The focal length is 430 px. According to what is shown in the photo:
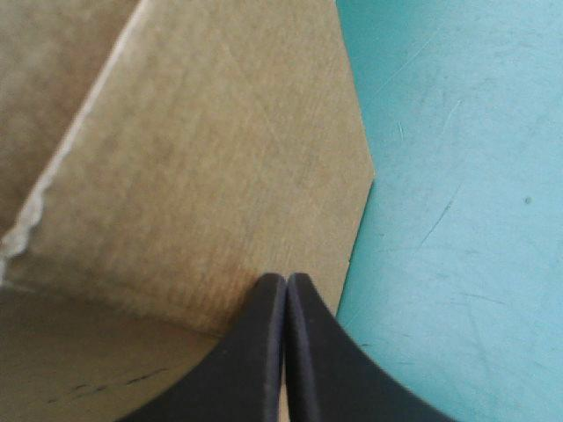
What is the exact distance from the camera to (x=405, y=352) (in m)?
0.206

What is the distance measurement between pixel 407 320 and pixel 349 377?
0.153m

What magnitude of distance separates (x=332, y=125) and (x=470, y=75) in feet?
0.483

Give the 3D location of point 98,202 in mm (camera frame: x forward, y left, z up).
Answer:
(69, 29, -2)

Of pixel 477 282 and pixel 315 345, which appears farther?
pixel 477 282

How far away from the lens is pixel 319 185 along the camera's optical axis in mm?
158

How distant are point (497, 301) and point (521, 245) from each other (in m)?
0.031

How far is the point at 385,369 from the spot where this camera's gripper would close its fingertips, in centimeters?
11.0

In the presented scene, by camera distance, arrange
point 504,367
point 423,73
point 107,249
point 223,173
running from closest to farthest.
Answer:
1. point 107,249
2. point 223,173
3. point 504,367
4. point 423,73

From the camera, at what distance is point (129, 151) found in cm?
7.3

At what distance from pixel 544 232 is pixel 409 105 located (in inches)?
3.95

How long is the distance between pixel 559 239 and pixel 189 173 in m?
0.198

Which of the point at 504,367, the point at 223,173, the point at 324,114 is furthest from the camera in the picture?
the point at 504,367

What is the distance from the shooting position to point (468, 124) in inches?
9.76

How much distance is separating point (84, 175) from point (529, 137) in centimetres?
23.7

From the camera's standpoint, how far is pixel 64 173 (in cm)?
6.3

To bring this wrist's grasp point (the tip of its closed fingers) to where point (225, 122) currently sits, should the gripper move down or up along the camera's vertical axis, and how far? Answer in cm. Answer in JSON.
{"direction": "up", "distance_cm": 4.7}

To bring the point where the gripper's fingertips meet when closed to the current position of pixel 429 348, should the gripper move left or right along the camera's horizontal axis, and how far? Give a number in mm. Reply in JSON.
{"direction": "right", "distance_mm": 68}

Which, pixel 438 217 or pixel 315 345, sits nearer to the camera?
pixel 315 345

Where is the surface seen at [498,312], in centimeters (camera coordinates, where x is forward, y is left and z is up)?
(20.4, -10.1, -5.7)

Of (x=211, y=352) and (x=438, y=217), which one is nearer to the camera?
(x=211, y=352)

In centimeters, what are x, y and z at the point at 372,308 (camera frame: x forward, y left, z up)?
(21.9, -4.6, -5.9)

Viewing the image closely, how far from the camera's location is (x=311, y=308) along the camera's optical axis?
0.320 feet

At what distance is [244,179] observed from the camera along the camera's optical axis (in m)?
0.106

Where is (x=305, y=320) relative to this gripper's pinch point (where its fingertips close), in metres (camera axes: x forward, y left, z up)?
(-0.030, -0.004, 0.005)

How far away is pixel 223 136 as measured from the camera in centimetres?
9.5

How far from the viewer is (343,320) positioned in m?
0.221
